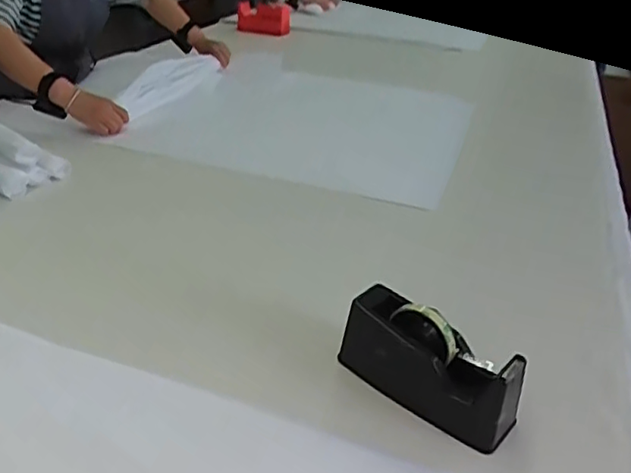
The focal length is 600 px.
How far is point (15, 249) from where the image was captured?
31.96 inches

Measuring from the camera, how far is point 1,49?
44.76 inches

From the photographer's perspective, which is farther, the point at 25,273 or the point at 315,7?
the point at 315,7

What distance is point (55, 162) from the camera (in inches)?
40.44

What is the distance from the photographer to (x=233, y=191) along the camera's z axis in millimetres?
1049

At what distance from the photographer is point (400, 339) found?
649 millimetres

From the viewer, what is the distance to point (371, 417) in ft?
2.270

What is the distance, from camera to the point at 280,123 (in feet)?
4.847

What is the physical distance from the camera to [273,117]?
149.6 cm

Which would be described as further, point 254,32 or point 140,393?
point 254,32

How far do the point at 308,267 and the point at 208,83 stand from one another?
65.1 cm

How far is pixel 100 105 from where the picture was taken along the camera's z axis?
1.161m

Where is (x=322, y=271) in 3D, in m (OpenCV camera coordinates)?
(0.013, 0.065, 1.108)

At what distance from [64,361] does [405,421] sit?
15.24 inches

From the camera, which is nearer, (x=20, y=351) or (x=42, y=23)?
(x=20, y=351)

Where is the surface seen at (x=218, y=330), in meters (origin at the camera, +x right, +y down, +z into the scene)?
(-0.115, 0.111, 0.704)

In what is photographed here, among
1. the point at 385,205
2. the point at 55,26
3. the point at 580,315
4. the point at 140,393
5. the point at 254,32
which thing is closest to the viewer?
the point at 140,393

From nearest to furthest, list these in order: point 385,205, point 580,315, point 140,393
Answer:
1. point 140,393
2. point 385,205
3. point 580,315

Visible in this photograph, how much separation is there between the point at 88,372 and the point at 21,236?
0.282 metres

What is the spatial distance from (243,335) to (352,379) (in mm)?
137

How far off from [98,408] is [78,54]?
103.2cm

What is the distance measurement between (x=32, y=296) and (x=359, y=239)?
0.505 m

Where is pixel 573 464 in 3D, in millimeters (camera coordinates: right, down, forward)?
(272, 241, 653)
